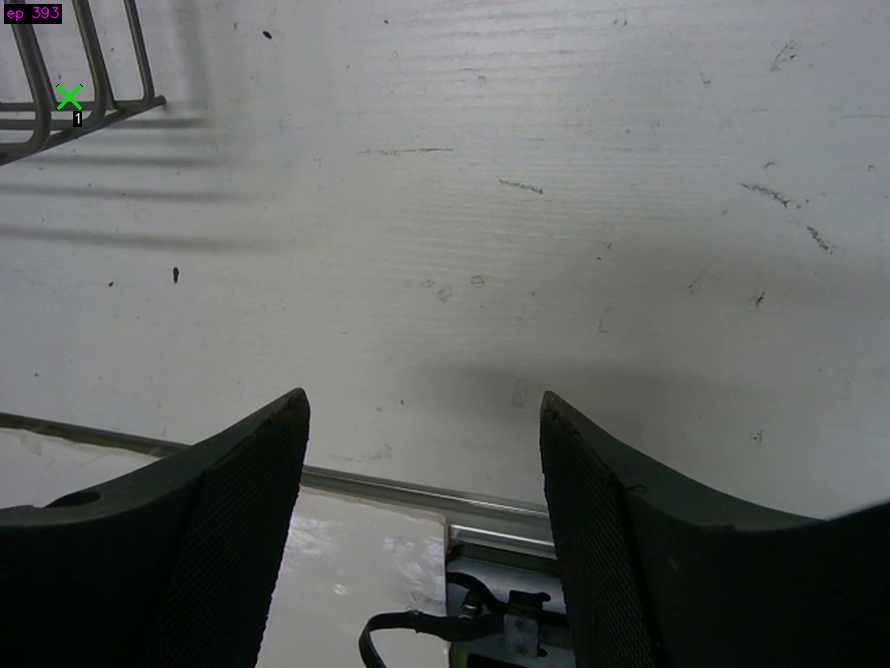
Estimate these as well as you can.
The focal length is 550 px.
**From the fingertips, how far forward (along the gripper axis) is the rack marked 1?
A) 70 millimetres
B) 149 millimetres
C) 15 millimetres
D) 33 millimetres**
B) 149 millimetres

